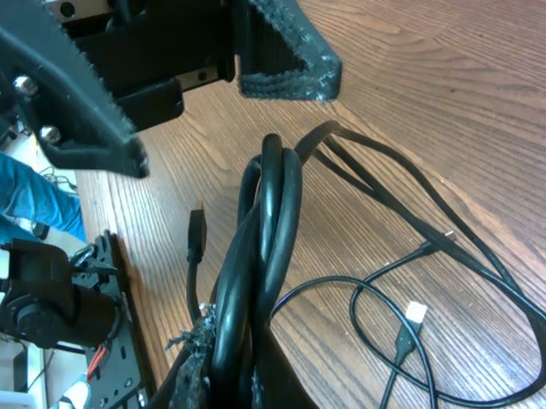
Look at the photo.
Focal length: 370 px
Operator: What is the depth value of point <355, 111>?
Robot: 45.1 centimetres
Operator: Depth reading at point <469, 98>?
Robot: 39.1 centimetres
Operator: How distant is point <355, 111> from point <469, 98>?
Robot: 11.8 centimetres
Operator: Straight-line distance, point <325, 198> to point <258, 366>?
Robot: 35.1 centimetres
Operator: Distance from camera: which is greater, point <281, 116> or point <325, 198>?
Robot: Point <281, 116>
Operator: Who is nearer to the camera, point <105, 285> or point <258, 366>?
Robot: Point <258, 366>
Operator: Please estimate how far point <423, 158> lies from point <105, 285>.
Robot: 40.9 centimetres
